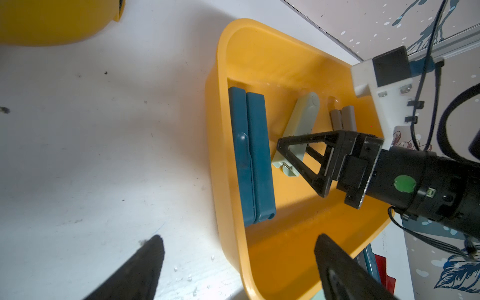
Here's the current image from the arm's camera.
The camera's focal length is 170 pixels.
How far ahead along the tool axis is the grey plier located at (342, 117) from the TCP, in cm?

25.2 cm or so.

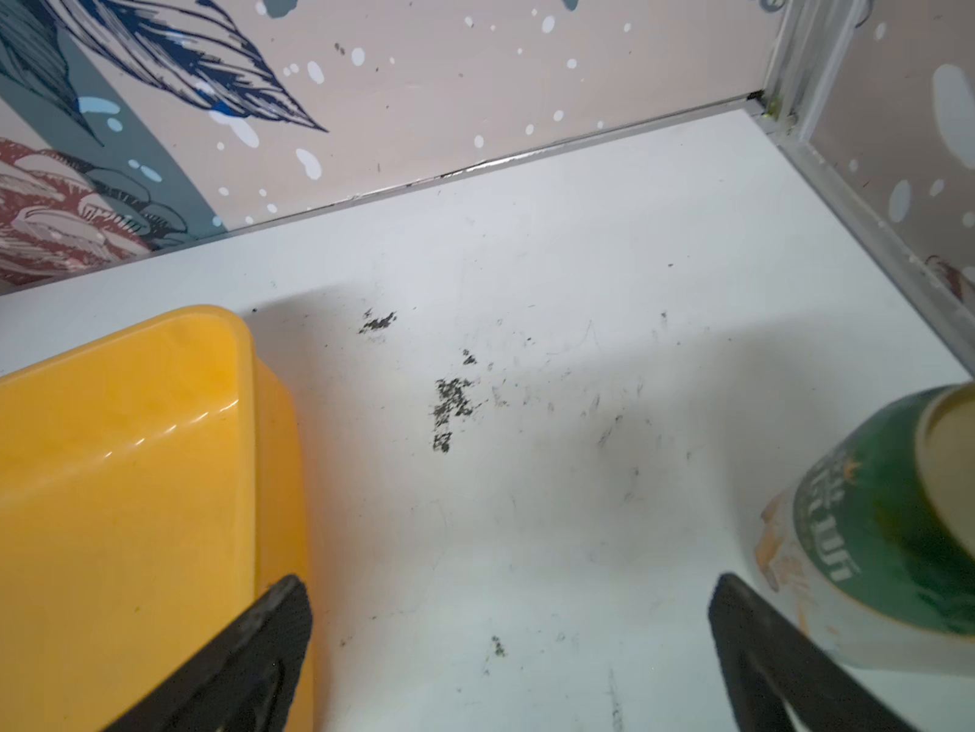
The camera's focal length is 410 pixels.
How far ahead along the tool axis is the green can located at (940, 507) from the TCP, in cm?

0.6 cm or so.

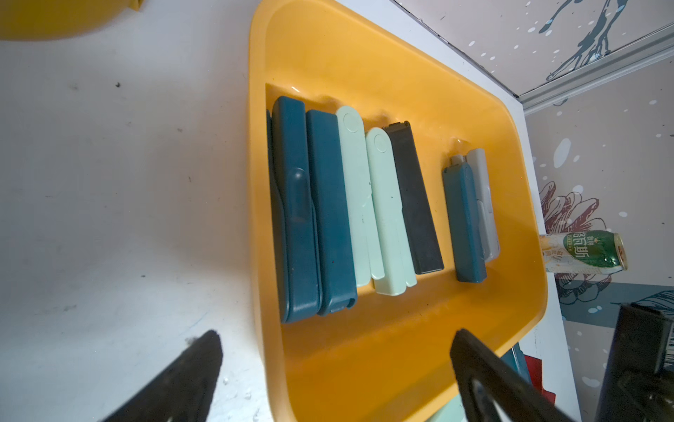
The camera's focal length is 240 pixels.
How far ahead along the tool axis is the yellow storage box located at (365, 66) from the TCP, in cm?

16.5 cm or so.

